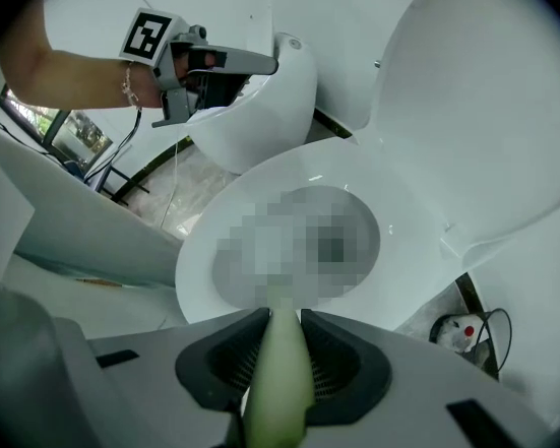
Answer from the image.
The surface at (322, 142) lies at roughly 10.9 inches from the camera.
From where the picture was taken, the surface at (300, 183) is about 11.3 inches away.
The distance from the camera to the surface at (395, 207) is 8.9 inches.
Along the camera's viewing axis, the surface at (231, 331) is 2.7 inches out.
In this photo, of the surface at (200, 166) and the surface at (270, 175), the more distant one is the surface at (200, 166).
Looking through the camera, the surface at (374, 232) is about 9.7 inches away.
